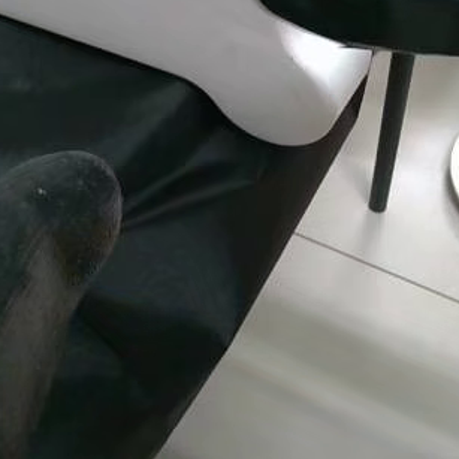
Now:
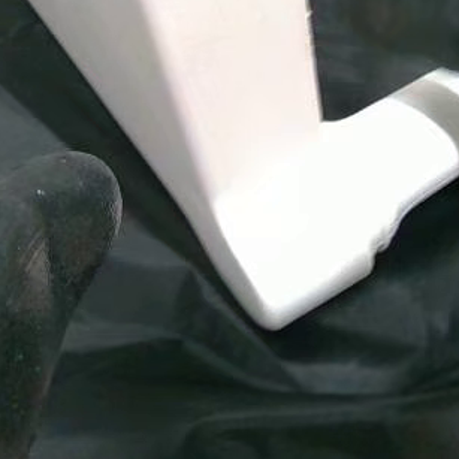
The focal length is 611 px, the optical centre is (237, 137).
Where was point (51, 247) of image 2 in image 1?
on the gripper
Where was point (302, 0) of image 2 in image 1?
moved
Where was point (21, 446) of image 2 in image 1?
on the gripper
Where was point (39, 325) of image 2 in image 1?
on the gripper
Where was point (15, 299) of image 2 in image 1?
on the gripper
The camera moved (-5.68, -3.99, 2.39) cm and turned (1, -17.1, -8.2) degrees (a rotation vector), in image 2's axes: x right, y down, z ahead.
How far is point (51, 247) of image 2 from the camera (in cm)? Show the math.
Same point in image 1: it moves with the camera, so can't triangulate
Depth ≈ 7.7 cm
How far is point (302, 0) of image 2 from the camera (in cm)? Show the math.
Same point in image 1: it moved, so can't triangulate
Depth ≈ 14.9 cm
